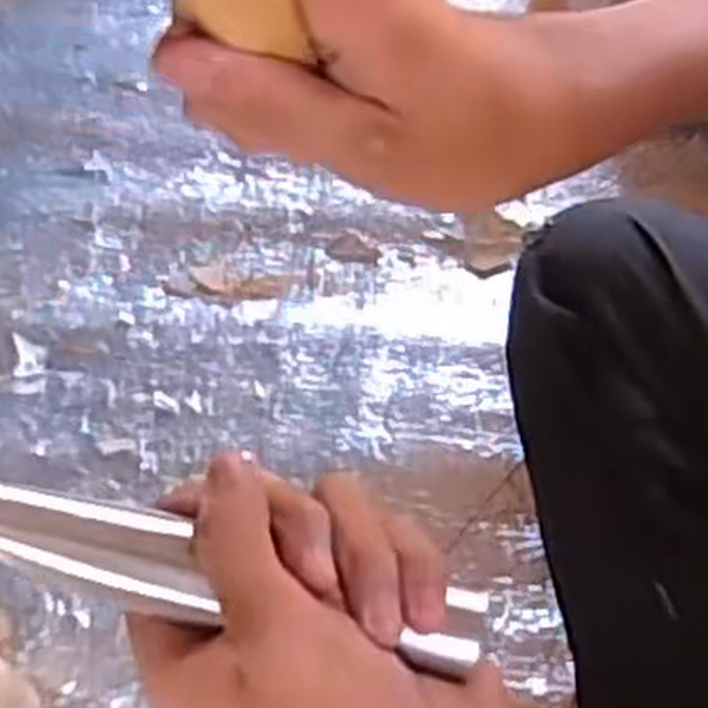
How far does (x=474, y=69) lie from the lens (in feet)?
1.04

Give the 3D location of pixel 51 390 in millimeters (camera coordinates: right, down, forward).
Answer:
(-218, 23, 897)

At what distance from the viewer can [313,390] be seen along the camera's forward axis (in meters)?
0.84

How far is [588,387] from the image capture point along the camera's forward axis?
0.66 meters

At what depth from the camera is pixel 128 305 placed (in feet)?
2.99

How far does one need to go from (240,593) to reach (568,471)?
37.4cm

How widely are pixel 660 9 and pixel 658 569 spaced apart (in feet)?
1.13

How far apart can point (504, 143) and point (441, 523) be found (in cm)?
47.6

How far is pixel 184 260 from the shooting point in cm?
92.5

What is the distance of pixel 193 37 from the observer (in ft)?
0.95

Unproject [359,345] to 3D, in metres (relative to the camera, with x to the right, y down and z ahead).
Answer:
(0.006, -0.008, 0.847)

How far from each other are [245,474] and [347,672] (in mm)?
71

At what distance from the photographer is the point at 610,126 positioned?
0.36 metres

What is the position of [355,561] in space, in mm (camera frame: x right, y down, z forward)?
(2, 64, 377)

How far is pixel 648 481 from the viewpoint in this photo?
62.9cm

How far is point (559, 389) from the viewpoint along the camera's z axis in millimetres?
683

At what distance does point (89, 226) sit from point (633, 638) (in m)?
0.54
